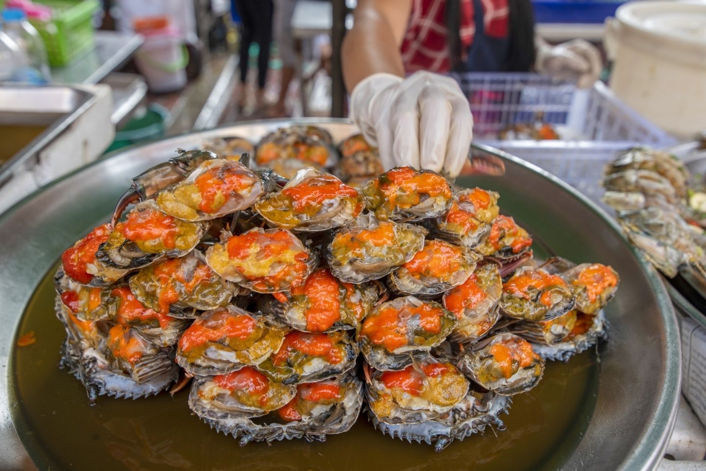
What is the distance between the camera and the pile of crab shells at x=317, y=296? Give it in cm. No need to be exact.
39 centimetres.
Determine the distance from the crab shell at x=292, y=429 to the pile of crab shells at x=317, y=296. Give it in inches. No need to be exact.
3 inches.
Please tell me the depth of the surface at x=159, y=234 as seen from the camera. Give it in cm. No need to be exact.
38 centimetres.
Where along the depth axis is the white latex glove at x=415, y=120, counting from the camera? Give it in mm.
530 millimetres.
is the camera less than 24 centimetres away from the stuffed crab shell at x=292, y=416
Nope.
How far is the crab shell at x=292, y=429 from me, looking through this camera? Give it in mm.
404 millimetres.
